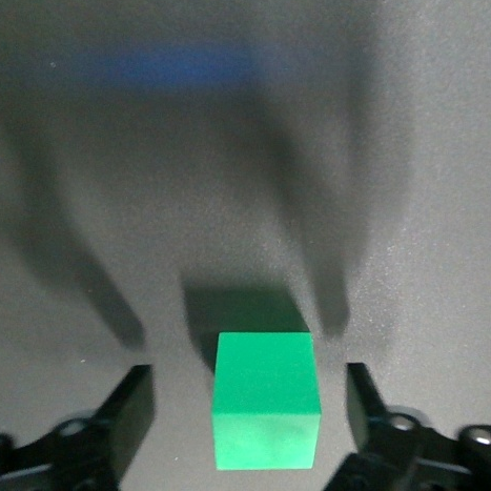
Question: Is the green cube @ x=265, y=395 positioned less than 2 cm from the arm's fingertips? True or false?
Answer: False

